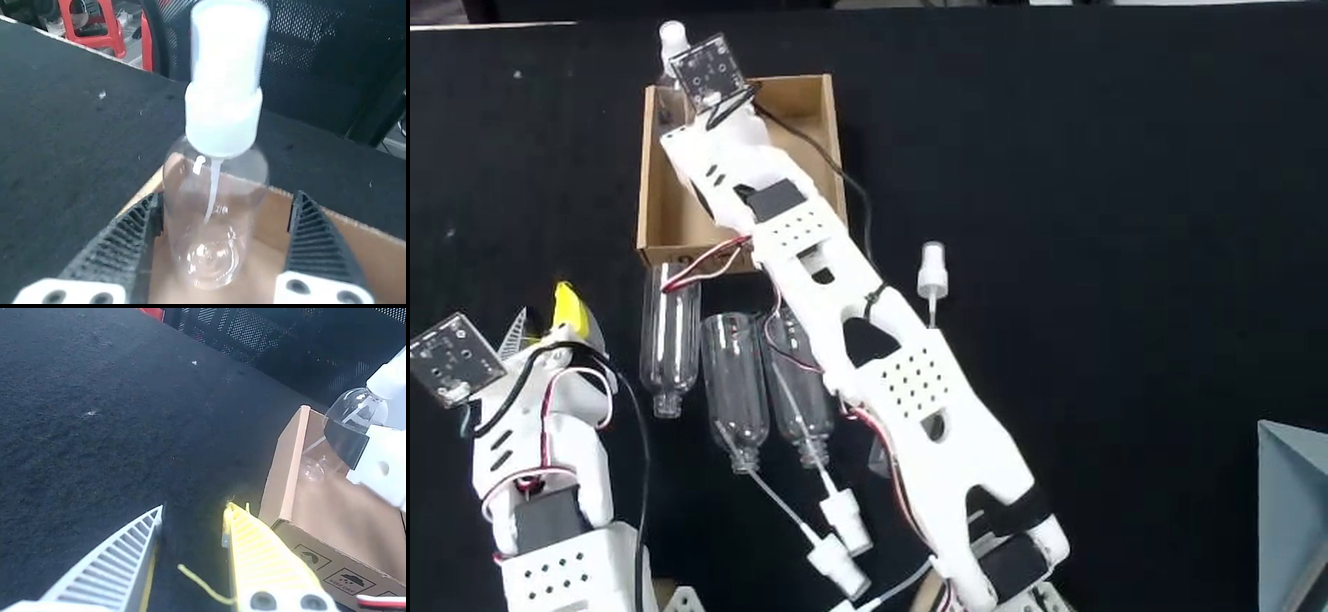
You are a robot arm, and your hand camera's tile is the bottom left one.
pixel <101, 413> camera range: 251 millimetres
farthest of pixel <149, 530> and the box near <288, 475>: the box near <288, 475>
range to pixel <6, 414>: 220 millimetres
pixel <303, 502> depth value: 265 millimetres
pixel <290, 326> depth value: 518 millimetres
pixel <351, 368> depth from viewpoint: 524 millimetres
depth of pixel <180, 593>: 184 millimetres
